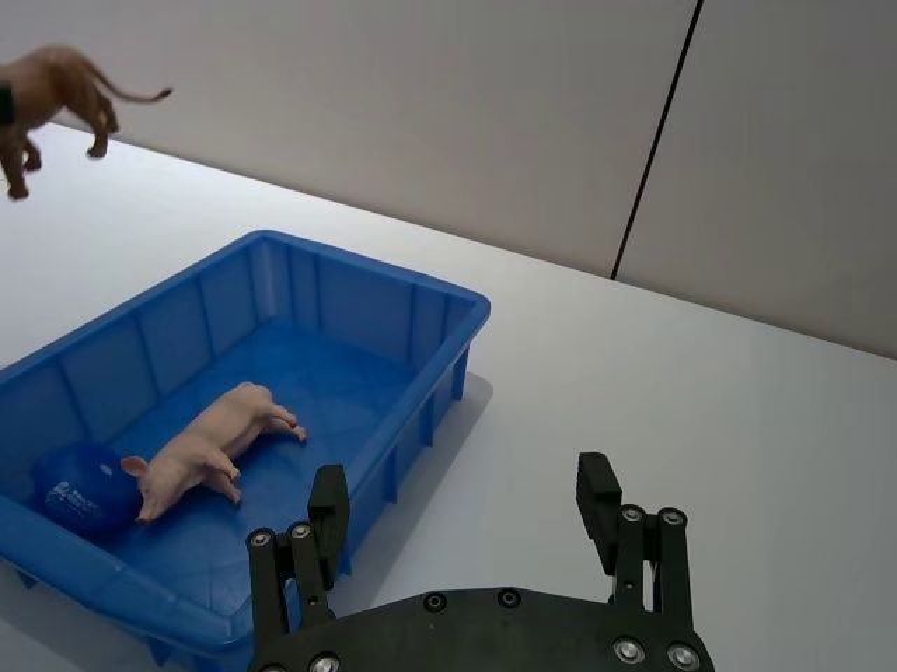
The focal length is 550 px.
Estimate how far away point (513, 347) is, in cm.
42.7
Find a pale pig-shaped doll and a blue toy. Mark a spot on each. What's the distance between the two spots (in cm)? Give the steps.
Pale pig-shaped doll: at (201, 455), depth: about 27.7 cm
Blue toy: at (86, 493), depth: about 24.5 cm
Offset in the image plane: about 3.9 cm
Depth offset = 27.7 - 24.5 = 3.2 cm
Total distance = sqrt(offset in the image plane^2 + depth offset^2) = sqrt(3.9^2 + 3.2^2) = 5.0 cm
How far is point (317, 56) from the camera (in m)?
0.54
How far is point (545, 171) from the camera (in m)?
0.51
